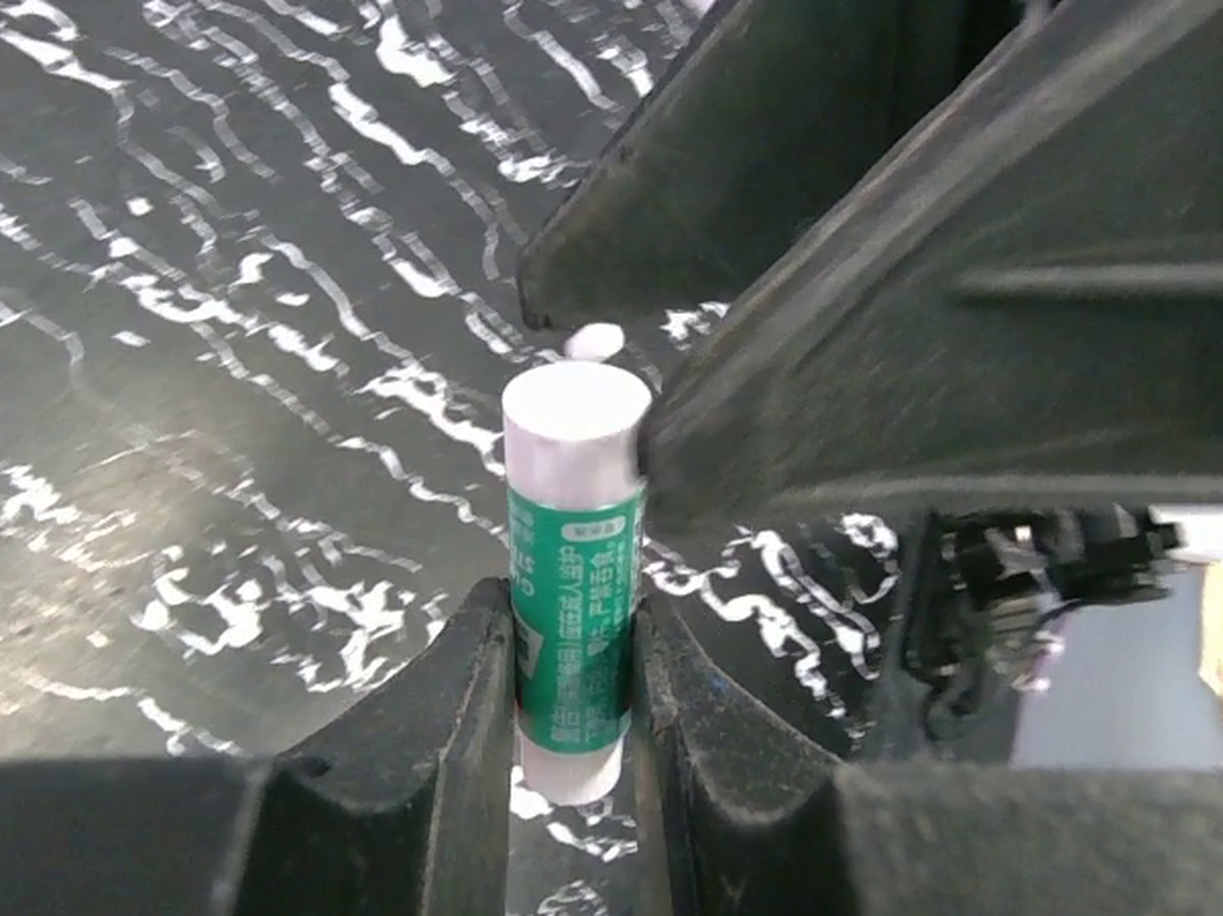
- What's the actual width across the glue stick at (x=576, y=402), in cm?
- 1.8 cm
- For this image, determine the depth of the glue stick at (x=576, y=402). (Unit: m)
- 0.111 m
